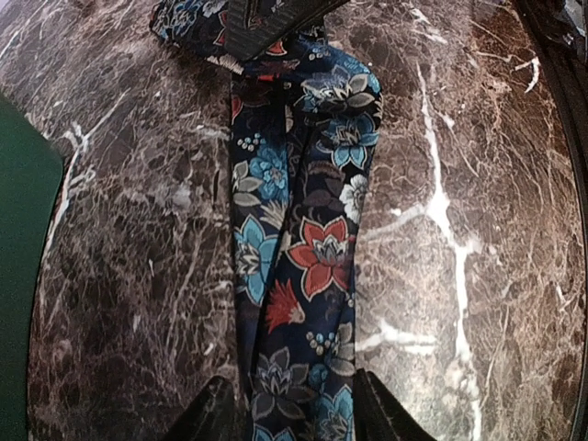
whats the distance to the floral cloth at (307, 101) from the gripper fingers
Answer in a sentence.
Distance from the claw tips to the floral cloth at (307, 101) is estimated at 123 millimeters.
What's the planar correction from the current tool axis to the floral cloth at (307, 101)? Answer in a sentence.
In the end effector's frame, pointing the fingers straight at the floral cloth at (307, 101) calls for a shift of 7 millimeters to the right and 81 millimeters up.
